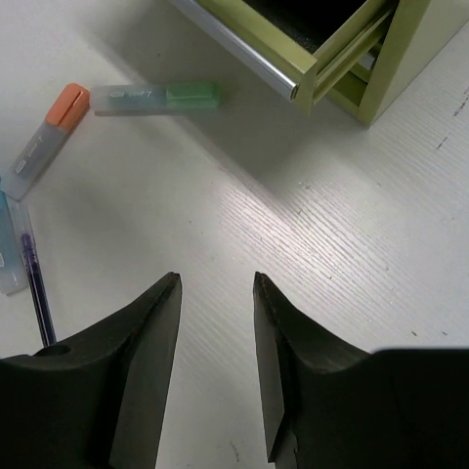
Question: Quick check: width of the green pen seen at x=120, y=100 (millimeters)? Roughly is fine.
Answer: 23mm.

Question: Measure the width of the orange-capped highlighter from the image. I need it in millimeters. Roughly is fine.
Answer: 24mm.

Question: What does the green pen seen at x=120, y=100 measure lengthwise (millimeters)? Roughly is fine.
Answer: 120mm.

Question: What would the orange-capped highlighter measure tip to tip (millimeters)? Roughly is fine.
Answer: 118mm.

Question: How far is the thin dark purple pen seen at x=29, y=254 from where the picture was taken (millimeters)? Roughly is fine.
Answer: 334mm.

